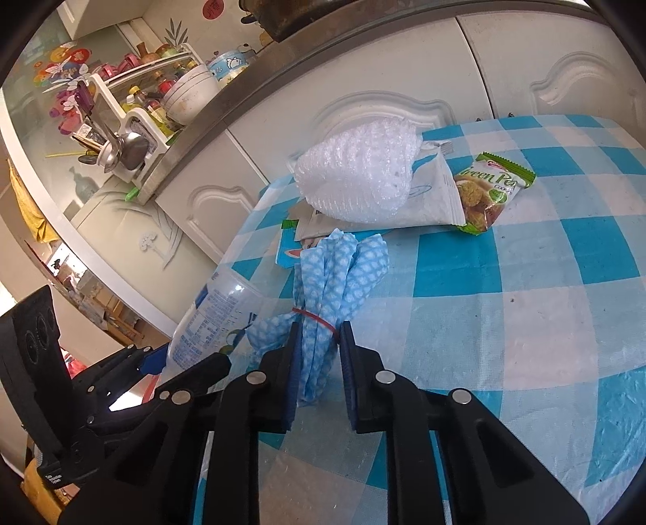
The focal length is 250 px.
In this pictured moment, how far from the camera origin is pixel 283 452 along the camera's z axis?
0.12m

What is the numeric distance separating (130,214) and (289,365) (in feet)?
2.70

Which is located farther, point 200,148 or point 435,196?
point 200,148

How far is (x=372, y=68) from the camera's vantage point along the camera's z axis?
24.7 centimetres

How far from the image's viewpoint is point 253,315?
0.501 feet

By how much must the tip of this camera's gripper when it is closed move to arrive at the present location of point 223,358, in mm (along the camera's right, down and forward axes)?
(-64, 20, 9)

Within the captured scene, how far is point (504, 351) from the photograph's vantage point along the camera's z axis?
9.4cm

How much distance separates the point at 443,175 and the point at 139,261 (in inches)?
32.25

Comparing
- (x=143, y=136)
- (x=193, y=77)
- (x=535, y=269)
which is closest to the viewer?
(x=535, y=269)

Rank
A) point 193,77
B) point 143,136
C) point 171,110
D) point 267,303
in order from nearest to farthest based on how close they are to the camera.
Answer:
point 267,303 < point 193,77 < point 171,110 < point 143,136

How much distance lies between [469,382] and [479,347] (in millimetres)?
19

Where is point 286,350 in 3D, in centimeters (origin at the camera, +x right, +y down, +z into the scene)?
(-1.5, 3.3, 9.4)

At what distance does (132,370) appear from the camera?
13.3 centimetres

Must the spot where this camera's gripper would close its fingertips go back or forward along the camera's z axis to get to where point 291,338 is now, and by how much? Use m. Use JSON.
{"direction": "back", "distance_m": 0.026}

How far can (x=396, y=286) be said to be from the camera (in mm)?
157

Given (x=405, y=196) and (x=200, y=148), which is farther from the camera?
(x=200, y=148)

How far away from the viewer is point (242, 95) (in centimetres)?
29.4

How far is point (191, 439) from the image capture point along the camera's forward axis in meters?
0.05

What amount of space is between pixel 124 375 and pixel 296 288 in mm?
151

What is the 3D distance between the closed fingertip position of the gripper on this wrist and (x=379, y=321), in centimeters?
3.7

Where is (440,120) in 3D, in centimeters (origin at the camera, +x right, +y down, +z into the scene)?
(16.2, -20.5, 27.6)

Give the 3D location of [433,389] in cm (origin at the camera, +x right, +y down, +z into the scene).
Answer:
(5.3, 6.0, 10.3)

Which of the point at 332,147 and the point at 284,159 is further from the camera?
the point at 284,159

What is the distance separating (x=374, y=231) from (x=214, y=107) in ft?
1.14

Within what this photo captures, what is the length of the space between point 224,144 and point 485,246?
45.3cm

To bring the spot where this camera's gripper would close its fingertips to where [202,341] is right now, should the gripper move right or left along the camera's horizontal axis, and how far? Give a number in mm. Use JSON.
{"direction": "left", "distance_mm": 77}

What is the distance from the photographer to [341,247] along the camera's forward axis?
12.7cm
